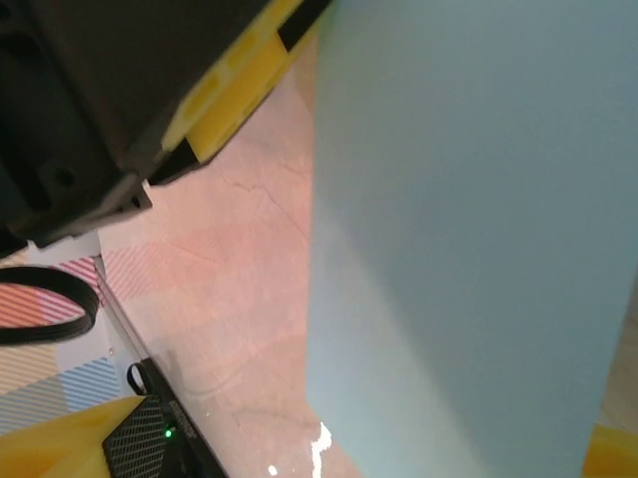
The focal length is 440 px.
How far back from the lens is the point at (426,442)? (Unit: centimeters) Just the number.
13.7
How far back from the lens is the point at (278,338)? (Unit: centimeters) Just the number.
19.9
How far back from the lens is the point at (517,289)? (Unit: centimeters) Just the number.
10.3
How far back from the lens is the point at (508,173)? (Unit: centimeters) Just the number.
9.7
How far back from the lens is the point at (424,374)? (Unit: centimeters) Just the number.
13.2
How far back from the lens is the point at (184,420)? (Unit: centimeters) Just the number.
36.6
